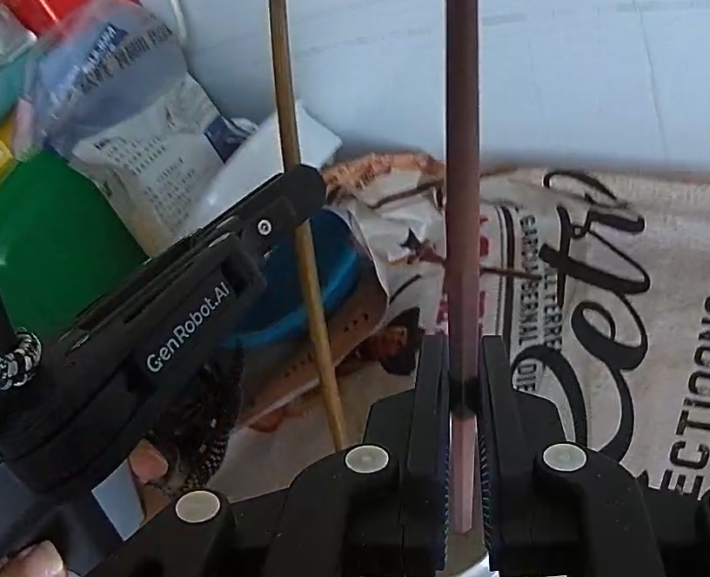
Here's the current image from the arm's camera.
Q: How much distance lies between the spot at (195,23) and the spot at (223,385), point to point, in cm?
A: 30.9 centimeters
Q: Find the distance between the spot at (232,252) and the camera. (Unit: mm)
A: 140 millimeters
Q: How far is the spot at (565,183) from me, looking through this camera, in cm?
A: 32.1 centimeters
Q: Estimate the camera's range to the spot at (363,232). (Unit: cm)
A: 39.0 centimeters
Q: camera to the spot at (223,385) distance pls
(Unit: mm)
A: 406 millimeters
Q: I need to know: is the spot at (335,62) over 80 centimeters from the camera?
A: no
